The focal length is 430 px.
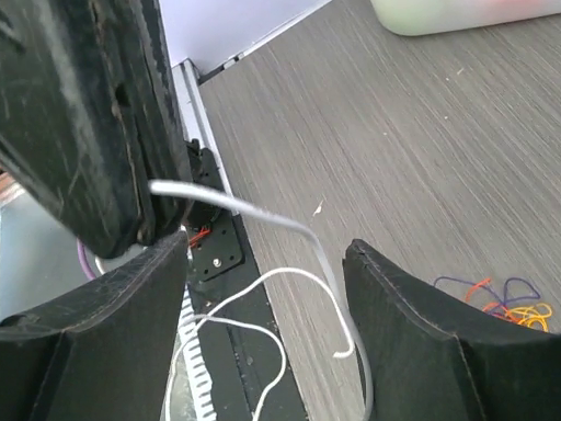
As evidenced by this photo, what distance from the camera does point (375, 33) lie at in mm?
601

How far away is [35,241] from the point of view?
2.425 ft

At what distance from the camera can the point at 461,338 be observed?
2.45 inches

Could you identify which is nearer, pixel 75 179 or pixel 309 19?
pixel 75 179

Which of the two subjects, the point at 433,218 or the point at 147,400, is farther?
the point at 433,218

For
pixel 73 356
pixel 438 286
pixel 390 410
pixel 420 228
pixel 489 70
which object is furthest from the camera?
pixel 489 70

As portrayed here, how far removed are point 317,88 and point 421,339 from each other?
570mm

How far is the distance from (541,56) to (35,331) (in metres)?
0.577

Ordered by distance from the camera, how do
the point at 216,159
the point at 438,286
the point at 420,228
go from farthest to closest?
the point at 216,159 → the point at 420,228 → the point at 438,286

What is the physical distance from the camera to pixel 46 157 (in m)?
0.069

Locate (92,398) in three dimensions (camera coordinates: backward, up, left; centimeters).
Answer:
(-7.2, -3.2, 3.2)

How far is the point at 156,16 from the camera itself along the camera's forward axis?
7.1 cm

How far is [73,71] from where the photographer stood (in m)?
0.059

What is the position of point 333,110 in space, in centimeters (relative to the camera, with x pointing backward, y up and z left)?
(-58.3, 13.7, -7.2)

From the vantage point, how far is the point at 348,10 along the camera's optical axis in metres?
0.639

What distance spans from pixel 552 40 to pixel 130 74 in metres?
0.571

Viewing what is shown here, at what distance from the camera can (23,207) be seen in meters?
0.792

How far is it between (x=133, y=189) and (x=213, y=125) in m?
0.620

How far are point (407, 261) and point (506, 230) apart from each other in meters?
0.104

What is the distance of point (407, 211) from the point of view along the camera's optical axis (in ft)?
1.604

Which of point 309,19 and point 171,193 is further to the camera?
point 309,19

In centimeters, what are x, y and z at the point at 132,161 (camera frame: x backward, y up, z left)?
(-6.7, 0.8, 2.3)

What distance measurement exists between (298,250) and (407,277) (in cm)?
42.4
